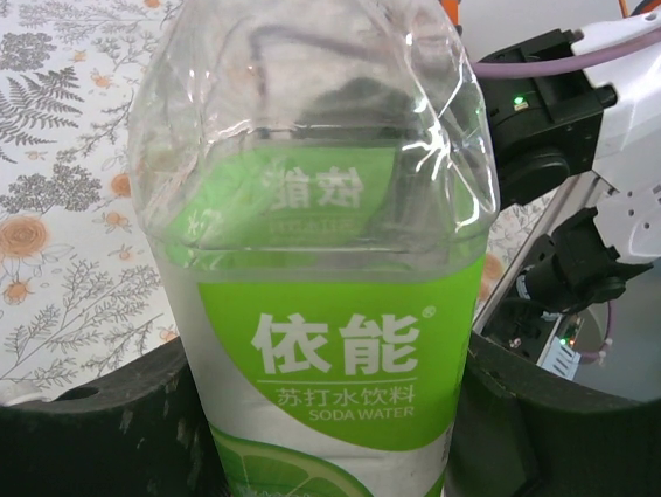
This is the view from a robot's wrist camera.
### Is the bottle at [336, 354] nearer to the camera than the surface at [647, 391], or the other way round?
The bottle at [336, 354].

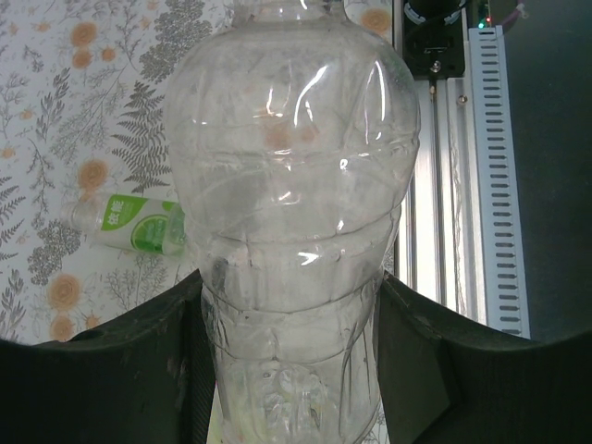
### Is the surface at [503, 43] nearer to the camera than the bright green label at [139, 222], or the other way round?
The bright green label at [139, 222].

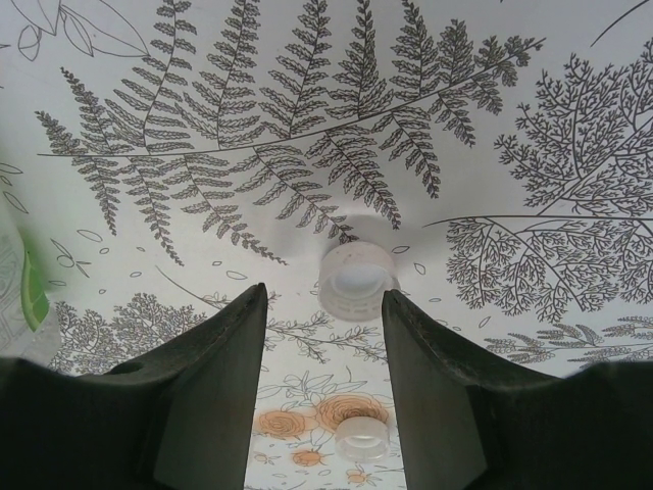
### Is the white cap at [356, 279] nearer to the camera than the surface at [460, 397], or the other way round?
The surface at [460, 397].

